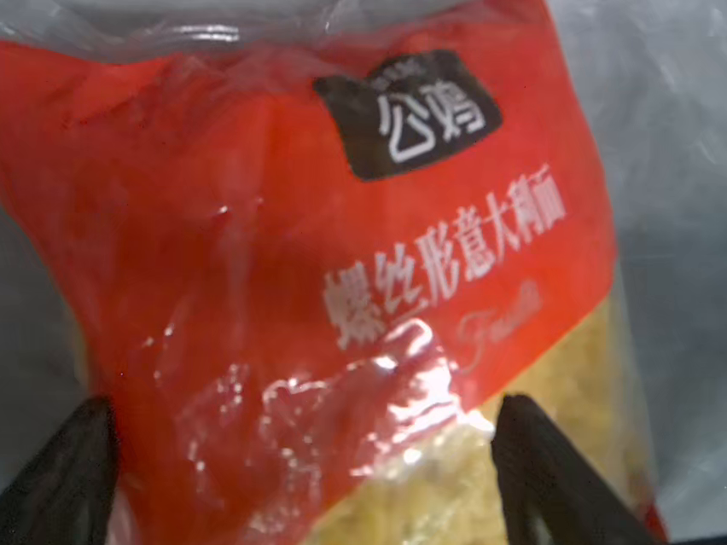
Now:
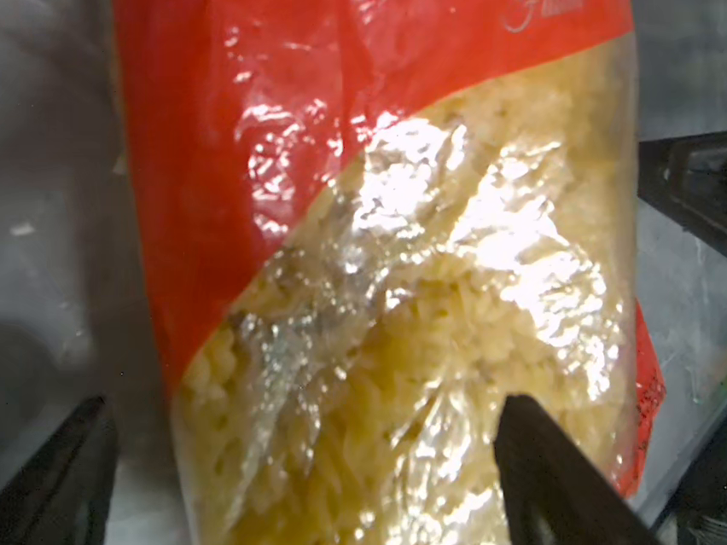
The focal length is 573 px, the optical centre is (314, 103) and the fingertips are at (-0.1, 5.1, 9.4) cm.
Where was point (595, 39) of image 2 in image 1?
[560, 331]
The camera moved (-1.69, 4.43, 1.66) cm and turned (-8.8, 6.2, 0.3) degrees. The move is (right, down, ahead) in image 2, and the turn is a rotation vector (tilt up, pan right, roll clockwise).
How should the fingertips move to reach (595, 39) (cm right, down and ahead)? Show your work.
Match in image 1: (560, 331)
Lens distortion: small, but non-square pixels can throw off triangulation
Depth by eye ≈ 13.2 cm
Right of the camera = (x − centre x) × depth / focal length = (595 − 314) × 13.2 / 573 = 6.5 cm
Down from the camera = (y − centre y) × depth / focal length = (39 − 103) × 13.2 / 573 = -1.5 cm
Offset = (right, down, depth) − fingertips = (6.5, -1.5, 13.2) − (-0.1, 5.1, 9.4) = (6.6, -6.6, 3.8) cm
Between the fingers? no
